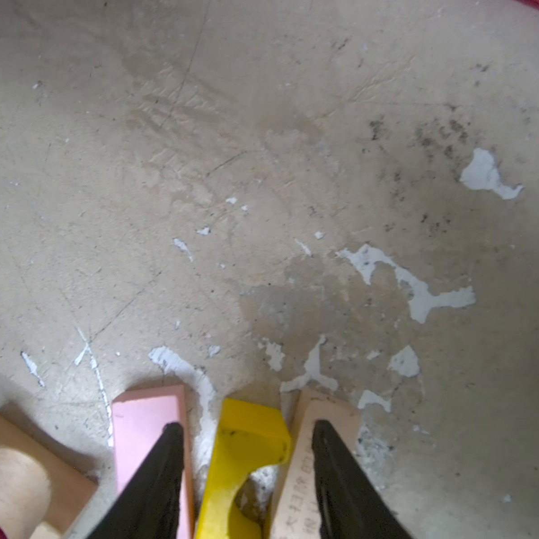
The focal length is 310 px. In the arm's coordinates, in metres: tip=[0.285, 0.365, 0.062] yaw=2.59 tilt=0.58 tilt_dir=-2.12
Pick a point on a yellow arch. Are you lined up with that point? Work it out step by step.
Yellow arch: pixel (249, 448)
Where the gripper would land: (241, 400)
Error right in the picture ≈ 0.003 m
Error up in the picture ≈ -0.012 m
Picture right, in the arm's axes = (cos(yaw), sin(yaw)) = (cos(2.59), sin(2.59)) = (-0.852, 0.524)
Picture up, in the arm's axes = (-sin(yaw), cos(yaw)) = (-0.524, -0.852)
Move = error right · picture right + error up · picture up = 0.003 · (-0.852, 0.524) + (-0.012) · (-0.524, -0.852) = (0.004, 0.012) m
Target = tip + move = (0.285, 0.365) + (0.004, 0.012) = (0.289, 0.377) m
Distance to move = √(0.004² + 0.012²) = 0.013 m
Lined up (within 0.02 m)? 0.013 < 0.02, so yes
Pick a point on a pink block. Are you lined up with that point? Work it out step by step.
Pink block: pixel (142, 420)
Where the gripper would land: (241, 400)
Error right in the picture ≈ -0.042 m
Error up in the picture ≈ -0.007 m
Picture right, in the arm's axes = (cos(yaw), sin(yaw)) = (cos(2.59), sin(2.59)) = (-0.852, 0.524)
Picture up, in the arm's axes = (-sin(yaw), cos(yaw)) = (-0.524, -0.852)
Move = error right · picture right + error up · picture up = -0.042 · (-0.852, 0.524) + (-0.007) · (-0.524, -0.852) = (0.039, -0.016) m
Target = tip + move = (0.285, 0.365) + (0.039, -0.016) = (0.324, 0.349) m
Distance to move = √(0.039² + (-0.016)²) = 0.042 m
Lined up (within 0.02 m)? 0.042 ≥ 0.02, so no
